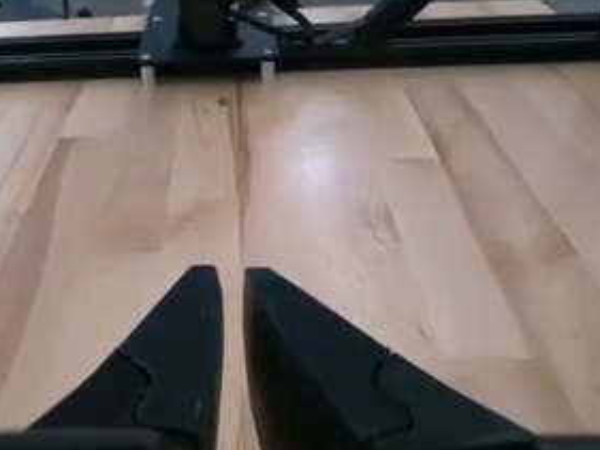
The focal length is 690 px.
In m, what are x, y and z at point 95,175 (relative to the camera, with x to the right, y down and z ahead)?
(-0.144, -0.034, 0.471)

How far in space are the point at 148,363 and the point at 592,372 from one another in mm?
310

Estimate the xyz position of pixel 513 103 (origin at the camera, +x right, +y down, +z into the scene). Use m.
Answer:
(0.164, -0.096, 0.576)

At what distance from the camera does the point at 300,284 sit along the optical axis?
38.3cm

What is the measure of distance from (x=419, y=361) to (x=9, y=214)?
26.6 centimetres

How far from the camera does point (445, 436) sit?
6.2cm

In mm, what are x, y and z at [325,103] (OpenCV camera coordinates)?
(19, -99, 573)

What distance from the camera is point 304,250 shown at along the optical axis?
40.8 centimetres

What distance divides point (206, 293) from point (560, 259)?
35.1 cm

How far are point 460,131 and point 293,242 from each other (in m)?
0.189

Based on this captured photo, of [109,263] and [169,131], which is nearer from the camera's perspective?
[109,263]

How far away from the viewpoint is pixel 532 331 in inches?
14.19

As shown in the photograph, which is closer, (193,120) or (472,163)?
(472,163)

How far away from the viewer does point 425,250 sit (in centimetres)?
41.1

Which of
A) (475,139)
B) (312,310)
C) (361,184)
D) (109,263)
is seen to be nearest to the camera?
(312,310)

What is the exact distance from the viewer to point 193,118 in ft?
1.797

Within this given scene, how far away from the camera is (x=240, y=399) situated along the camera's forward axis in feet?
1.029

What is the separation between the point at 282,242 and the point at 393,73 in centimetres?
27.0

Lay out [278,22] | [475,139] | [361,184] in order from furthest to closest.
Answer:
[278,22] → [475,139] → [361,184]

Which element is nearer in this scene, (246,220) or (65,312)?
(65,312)

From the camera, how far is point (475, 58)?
0.641 m

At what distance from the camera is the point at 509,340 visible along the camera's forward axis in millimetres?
355
